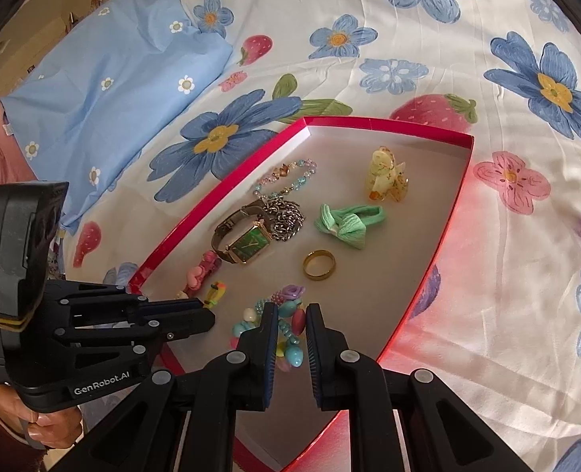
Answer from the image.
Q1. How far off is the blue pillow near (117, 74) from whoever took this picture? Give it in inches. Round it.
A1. 19

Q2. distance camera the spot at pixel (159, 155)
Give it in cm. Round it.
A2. 42

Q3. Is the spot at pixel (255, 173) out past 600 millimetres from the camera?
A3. No

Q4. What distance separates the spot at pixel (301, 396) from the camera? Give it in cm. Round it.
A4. 11

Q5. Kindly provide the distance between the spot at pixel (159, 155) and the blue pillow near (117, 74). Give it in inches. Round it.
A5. 17

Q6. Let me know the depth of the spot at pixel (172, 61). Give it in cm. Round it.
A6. 46

